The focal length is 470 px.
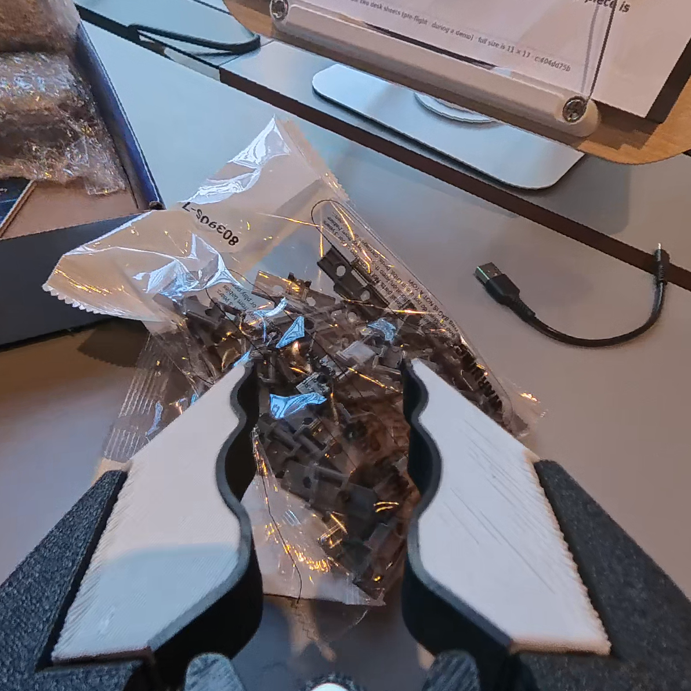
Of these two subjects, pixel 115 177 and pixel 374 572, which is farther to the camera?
pixel 115 177

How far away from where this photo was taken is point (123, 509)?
0.079 meters

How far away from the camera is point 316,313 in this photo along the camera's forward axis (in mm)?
176

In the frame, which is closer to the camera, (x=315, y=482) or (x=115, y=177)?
(x=315, y=482)

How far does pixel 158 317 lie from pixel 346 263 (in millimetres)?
76

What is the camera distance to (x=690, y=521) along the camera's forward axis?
204 mm

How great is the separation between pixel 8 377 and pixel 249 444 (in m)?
0.179

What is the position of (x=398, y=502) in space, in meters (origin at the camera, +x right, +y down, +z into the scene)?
(0.018, 0.055, 0.154)

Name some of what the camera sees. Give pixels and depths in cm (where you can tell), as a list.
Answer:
- short black USB cable [505,290]
- grey table [682,459]: 22.6 cm

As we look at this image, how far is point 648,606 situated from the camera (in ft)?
0.209

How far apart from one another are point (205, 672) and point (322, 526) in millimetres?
104

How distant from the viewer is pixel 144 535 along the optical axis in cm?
7.3

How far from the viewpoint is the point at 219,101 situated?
1.336 feet

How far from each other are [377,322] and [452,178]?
0.231 metres

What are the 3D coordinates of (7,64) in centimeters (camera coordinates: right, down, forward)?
(-20.0, -16.1, 29.7)

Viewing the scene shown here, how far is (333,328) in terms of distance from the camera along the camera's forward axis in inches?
6.82

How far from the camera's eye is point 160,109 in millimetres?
388
